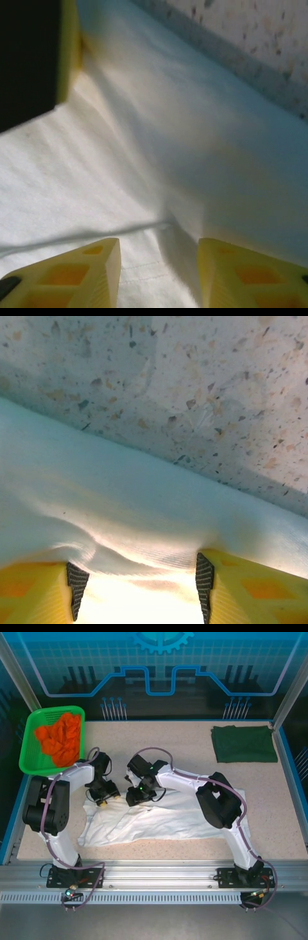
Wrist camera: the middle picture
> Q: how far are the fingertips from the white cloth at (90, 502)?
Approximately 3.1 centimetres
